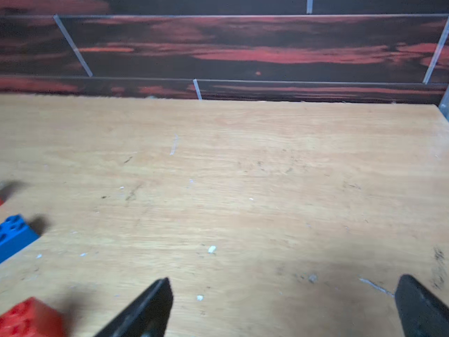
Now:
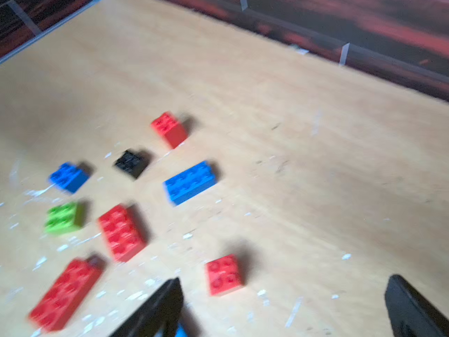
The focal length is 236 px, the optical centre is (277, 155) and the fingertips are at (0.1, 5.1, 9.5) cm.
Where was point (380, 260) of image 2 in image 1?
[249, 237]
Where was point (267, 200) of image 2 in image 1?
[111, 231]
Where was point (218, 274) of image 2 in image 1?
out of view
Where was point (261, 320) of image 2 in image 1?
out of view
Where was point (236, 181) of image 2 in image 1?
[69, 226]
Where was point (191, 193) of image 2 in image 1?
out of view
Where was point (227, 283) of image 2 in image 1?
out of view
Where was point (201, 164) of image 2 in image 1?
[9, 219]
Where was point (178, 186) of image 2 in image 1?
out of view
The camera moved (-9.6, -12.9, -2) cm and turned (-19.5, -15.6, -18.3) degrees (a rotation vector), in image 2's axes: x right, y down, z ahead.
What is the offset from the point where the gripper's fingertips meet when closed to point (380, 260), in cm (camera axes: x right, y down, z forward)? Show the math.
Same point in image 1: (249, 237)
Lens distortion: small
With the camera's turn undone = (249, 237) rotated by (19.5, 15.6, 18.3) degrees = (302, 152)
Parallax in y = 152 - 260 = -108 px
Pixels from centre = 152 - 155 = -3 px
Depth = (focal length * move down - pixels from centre * move ahead) / parallax = (236 * (-12.9) - (-3) * (-2)) / (-108) = (-3044.4 - 6) / (-108) = -3050.4 / (-108) = 28.2 cm
Right of the camera: about 12.2 cm
Down from the camera: about 11.7 cm
Offset = (right, down, depth) - fingertips = (12.2, 11.7, 28.2) - (0.1, 5.1, 9.5) = (12.1, 6.6, 18.7) cm
Between the fingers? no
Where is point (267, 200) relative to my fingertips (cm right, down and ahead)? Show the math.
Same point in image 1: (111, 231)
Lens distortion: small
With the camera's turn undone = (111, 231) rotated by (19.5, 15.6, 18.3) degrees = (194, 107)
Parallax in y = 107 - 200 = -93 px
Pixels from centre = 107 - 155 = -48 px
Depth = (focal length * move down - pixels from centre * move ahead) / parallax = (236 * (-12.9) - (-48) * (-2)) / (-93) = (-3044.4 - 96) / (-93) = -3140.4 / (-93) = 33.8 cm
Right of the camera: about -1.5 cm
Down from the camera: about 6.0 cm
Offset = (right, down, depth) - fingertips = (-1.5, 6.0, 33.8) - (0.1, 5.1, 9.5) = (-1.6, 0.9, 24.3) cm
Between the fingers? no
